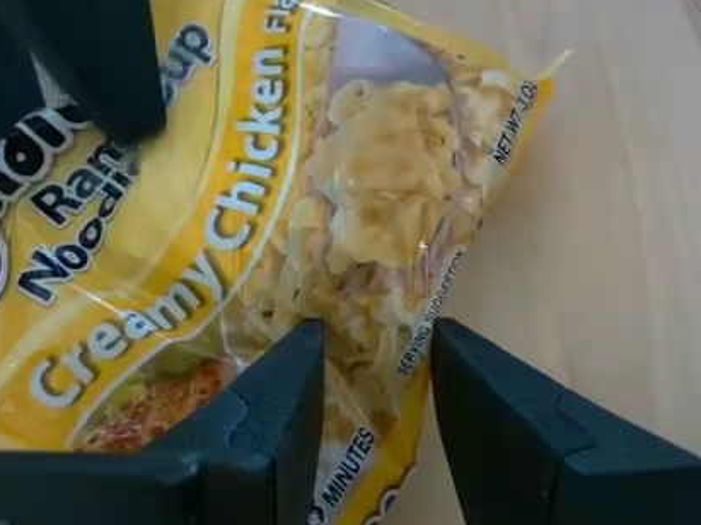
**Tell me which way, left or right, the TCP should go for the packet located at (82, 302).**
left

